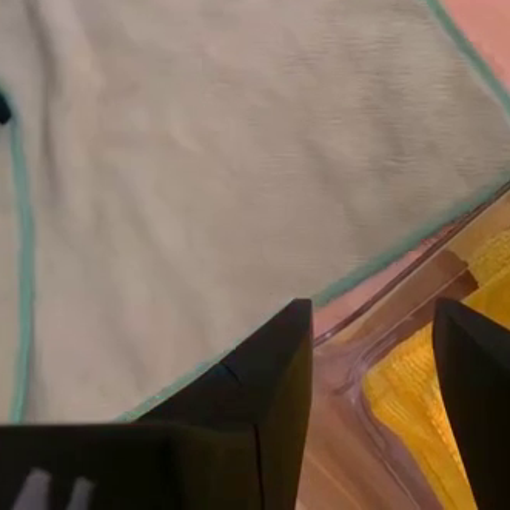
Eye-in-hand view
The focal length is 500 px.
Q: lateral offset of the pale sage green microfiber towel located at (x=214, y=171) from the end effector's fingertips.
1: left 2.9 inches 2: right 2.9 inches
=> 1
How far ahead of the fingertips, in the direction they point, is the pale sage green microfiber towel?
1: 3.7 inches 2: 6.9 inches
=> 2
